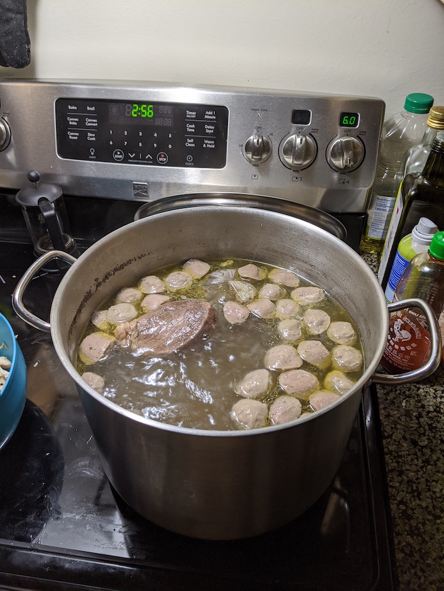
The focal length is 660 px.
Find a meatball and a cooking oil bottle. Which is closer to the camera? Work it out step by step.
Meatball: at (298, 383), depth ≈ 75.9 cm
Cooking oil bottle: at (391, 166), depth ≈ 96.0 cm
Compare the depths: 75.9 < 96.0
Closer to the camera: meatball
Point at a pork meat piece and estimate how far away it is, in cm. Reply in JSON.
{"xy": [167, 327], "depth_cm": 81.3}
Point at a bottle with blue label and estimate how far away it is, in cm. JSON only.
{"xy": [409, 252], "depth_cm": 84.2}
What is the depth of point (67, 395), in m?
0.821
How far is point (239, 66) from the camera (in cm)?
93.4
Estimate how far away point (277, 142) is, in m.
0.897
